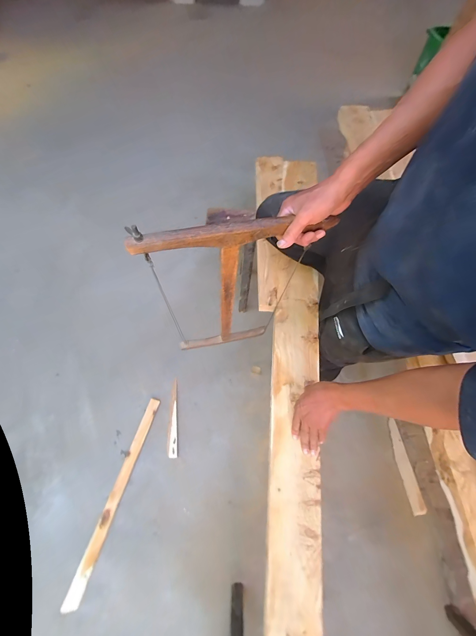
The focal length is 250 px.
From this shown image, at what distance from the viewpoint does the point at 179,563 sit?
1.007m

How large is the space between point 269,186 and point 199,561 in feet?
4.999

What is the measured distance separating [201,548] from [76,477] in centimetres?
61.8

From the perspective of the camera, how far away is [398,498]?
3.491 feet

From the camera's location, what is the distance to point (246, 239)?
42.1cm

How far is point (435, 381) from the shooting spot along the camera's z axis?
355mm

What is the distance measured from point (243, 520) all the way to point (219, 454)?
256 millimetres

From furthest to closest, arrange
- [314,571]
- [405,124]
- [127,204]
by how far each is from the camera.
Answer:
[127,204] → [314,571] → [405,124]

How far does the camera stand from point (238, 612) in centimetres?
85.4

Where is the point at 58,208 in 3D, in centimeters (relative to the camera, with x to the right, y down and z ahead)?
(-130.1, -79.5, 181.1)

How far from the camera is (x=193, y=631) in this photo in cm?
92.0

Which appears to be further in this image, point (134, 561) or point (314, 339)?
point (134, 561)

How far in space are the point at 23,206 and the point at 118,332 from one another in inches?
47.75

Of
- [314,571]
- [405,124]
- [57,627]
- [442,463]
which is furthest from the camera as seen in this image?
[57,627]

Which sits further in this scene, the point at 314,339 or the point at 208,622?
the point at 208,622

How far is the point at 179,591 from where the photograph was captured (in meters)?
0.974

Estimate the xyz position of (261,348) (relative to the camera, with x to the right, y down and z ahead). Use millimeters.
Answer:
(120, 156, 1290)

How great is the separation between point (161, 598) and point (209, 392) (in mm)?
777

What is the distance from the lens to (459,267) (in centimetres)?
22.8

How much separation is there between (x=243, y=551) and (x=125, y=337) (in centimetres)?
112.1

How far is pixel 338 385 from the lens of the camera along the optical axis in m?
0.519

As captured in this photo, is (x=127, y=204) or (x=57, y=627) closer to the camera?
(x=57, y=627)

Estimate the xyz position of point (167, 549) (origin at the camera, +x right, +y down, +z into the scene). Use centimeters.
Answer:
(-28.5, 93.6, 101.2)
